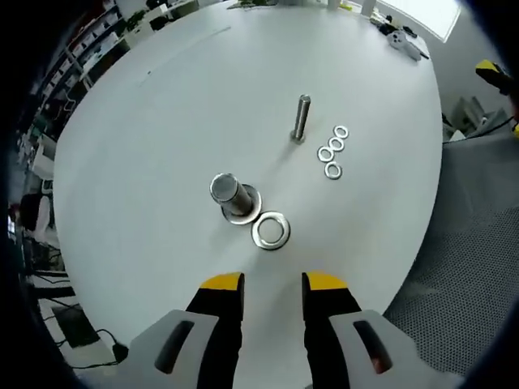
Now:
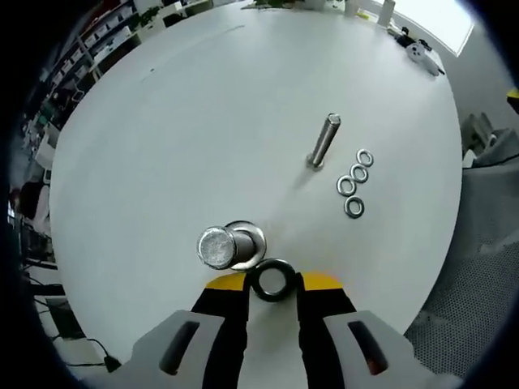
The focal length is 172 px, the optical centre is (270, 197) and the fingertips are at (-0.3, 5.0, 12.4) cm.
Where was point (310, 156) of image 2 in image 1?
[293, 132]
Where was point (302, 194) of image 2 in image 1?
[288, 162]
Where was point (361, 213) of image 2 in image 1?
[340, 176]
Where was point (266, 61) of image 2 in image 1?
[252, 58]
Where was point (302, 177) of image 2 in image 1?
[287, 149]
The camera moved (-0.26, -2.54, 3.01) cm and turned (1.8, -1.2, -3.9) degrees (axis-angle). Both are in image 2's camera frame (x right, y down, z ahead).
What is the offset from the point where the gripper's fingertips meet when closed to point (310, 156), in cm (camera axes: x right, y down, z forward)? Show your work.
Same point in image 1: (293, 132)
Lens distortion: too large to triangulate
Depth by eye ≈ 14.2 cm
Right of the camera ≈ 3.4 cm
Down from the camera ≈ -3.5 cm
From the fingertips = (right, down, depth) − fingertips = (3.4, -3.5, 14.2) − (-0.3, 5.0, 12.4) = (3.7, -8.5, 1.8) cm
Between the fingers? no
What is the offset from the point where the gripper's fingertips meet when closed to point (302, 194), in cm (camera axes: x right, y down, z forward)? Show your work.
Same point in image 1: (288, 162)
Lens distortion: small
Corrected for the turn = (288, 162) rotated by (-1.8, 1.2, 3.9) degrees = (294, 169)
Disparity in y = 169 − 194 = -25 px
Pixels from centre = 169 − 197 = -28 px
Depth = (focal length × move down − pixels from centre × move ahead) / disparity = (172 × (-2.54) − (-28) × 3.01) / (-25) = (-436.88 − (-84.28)) / (-25) = -352.6 / (-25) = 14.1 cm
Right of the camera = (x − centre x) × depth / focal length = (302 − 270) × 14.1 / 172 = 2.6 cm
Down from the camera = (y − centre y) × depth / focal length = (194 − 197) × 14.1 / 172 = -0.2 cm
From the fingertips = (right, down, depth) − fingertips = (2.6, -0.2, 14.1) − (-0.3, 5.0, 12.4) = (2.9, -5.2, 1.7) cm
Between the fingers? no
